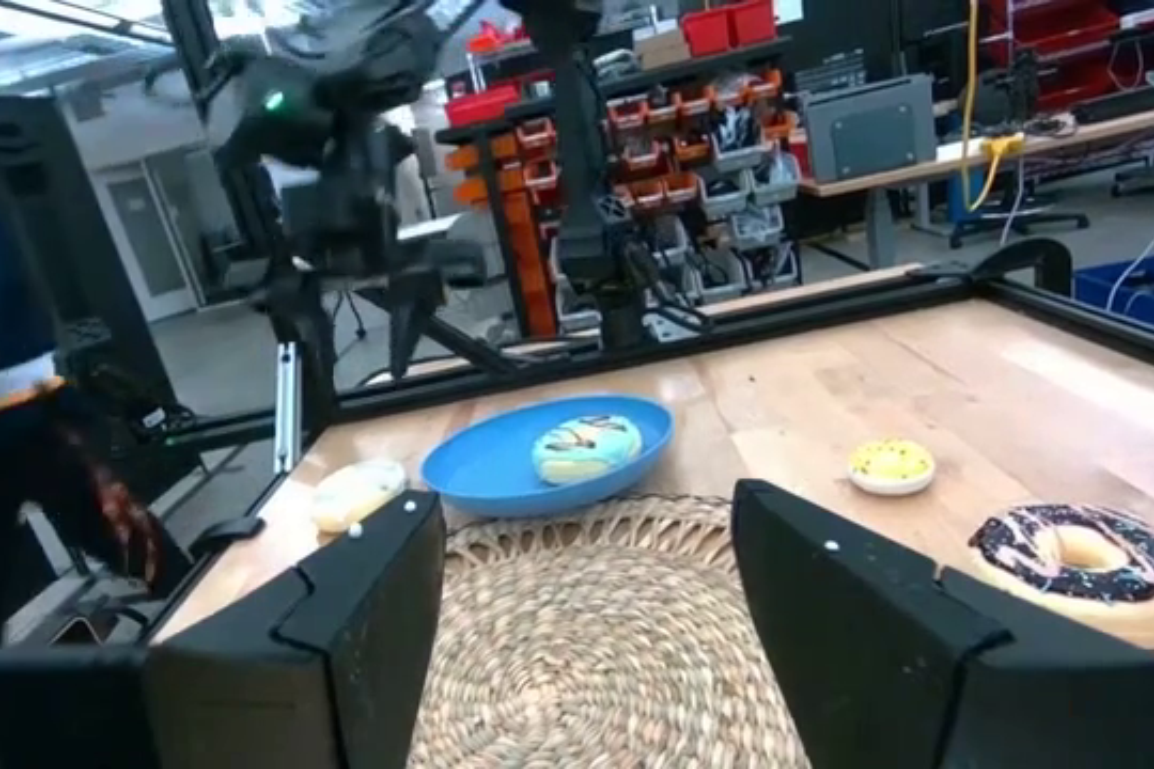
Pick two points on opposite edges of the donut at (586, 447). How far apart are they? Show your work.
Physical size ≈ 7.7 cm
Opposite edges: (536, 464), (637, 430)
Size in pixels = √((637 - 536)² + (464 - 430)²) = 107 px
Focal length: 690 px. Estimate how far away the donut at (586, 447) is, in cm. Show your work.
Distance = focal length × physical size / size in pixels = 690 × 7.7 / 107 = 49.7 cm
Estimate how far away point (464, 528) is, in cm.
48.6
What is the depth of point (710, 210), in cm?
226.3
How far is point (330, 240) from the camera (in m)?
0.461
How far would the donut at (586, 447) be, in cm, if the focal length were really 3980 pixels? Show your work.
Distance = focal length × physical size / size in pixels = 3980 × 7.7 / 107 = 286.4 cm
